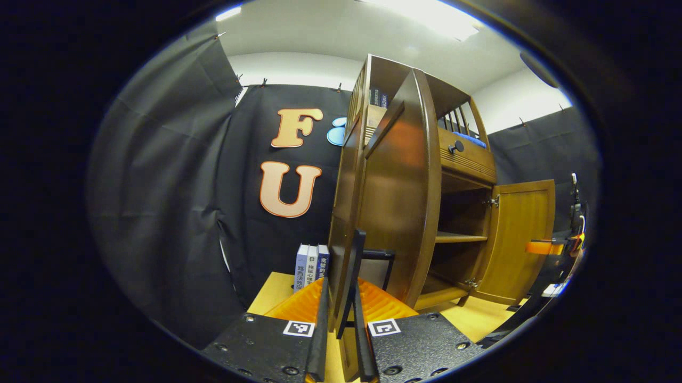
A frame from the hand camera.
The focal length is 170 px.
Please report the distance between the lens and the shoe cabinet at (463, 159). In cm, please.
The shoe cabinet at (463, 159) sits about 42.4 cm away.
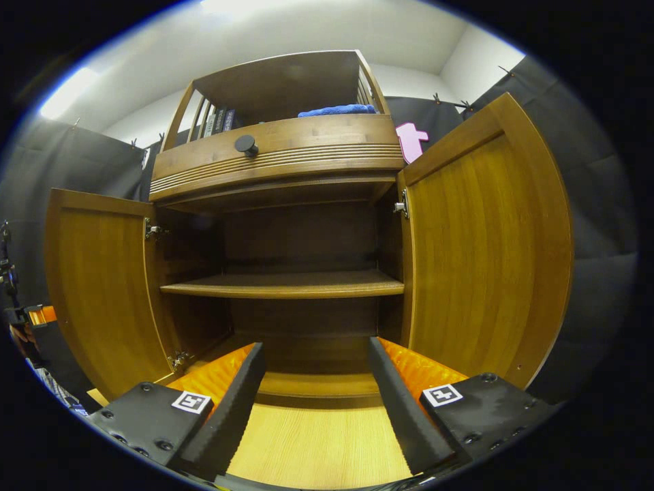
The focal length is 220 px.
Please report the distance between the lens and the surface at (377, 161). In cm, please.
The surface at (377, 161) sits about 12.9 cm away.
